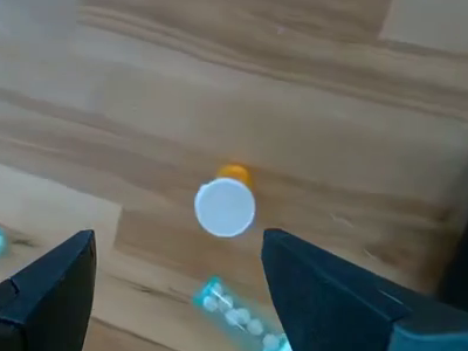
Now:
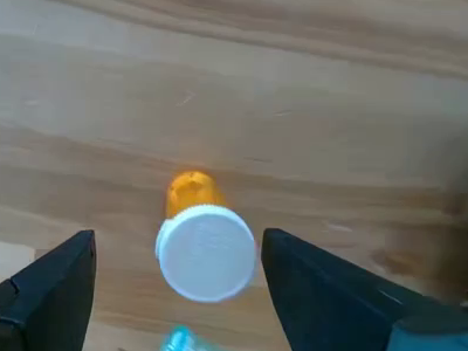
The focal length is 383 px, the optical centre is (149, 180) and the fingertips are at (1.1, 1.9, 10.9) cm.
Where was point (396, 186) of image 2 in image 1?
[391, 195]
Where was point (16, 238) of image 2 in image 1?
[112, 197]
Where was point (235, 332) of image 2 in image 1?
[254, 287]
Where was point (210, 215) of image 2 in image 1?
[229, 183]
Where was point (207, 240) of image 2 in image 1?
[225, 194]
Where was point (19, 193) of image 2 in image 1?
[120, 167]
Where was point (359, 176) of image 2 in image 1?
[361, 183]
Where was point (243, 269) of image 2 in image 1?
[248, 214]
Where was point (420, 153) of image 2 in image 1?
[412, 172]
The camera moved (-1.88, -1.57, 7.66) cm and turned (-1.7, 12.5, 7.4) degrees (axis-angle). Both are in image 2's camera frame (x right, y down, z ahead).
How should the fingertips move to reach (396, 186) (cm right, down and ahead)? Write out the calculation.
In image 1: (391, 195)
Lens distortion: small
Without the rotation = (391, 195) rotated by (1.7, -12.5, -7.4) degrees = (286, 160)
Parallax in x = 286 - 396 = -110 px
Pixels from centre = 286 - 149 = 137 px
Depth = (focal length × move right - pixels from centre × move ahead) / parallax = (383 × (-1.88) - 137 × 7.66) / (-110) = (-720.04 - 1049.42) / (-110) = -1769.46 / (-110) = 16.1 cm
Right of the camera = (x - centre x) × depth / focal length = (396 - 149) × 16.1 / 383 = 10.4 cm
Down from the camera = (y - centre y) × depth / focal length = (186 - 180) × 16.1 / 383 = 0.3 cm
Offset = (right, down, depth) - fingertips = (10.4, 0.3, 16.1) - (1.1, 1.9, 10.9) = (9.3, -1.6, 5.2) cm
Between the fingers? no
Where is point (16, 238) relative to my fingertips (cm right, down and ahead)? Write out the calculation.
In image 1: (112, 197)
Lens distortion: small
Without the rotation = (112, 197) rotated by (1.7, -12.5, -7.4) degrees = (27, 197)
Parallax in y = 197 - 238 = -41 px
Pixels from centre = 197 - 180 = 17 px
Depth = (focal length × move down - pixels from centre × move ahead) / parallax = (383 × (-1.57) - 17 × 7.66) / (-41) = (-601.31 - 130.22) / (-41) = -731.53 / (-41) = 17.8 cm
Right of the camera = (x - centre x) × depth / focal length = (16 - 149) × 17.8 / 383 = -6.2 cm
Down from the camera = (y - centre y) × depth / focal length = (238 - 180) × 17.8 / 383 = 2.7 cm
Offset = (right, down, depth) - fingertips = (-6.2, 2.7, 17.8) - (1.1, 1.9, 10.9) = (-7.3, 0.8, 6.9) cm
Between the fingers? no
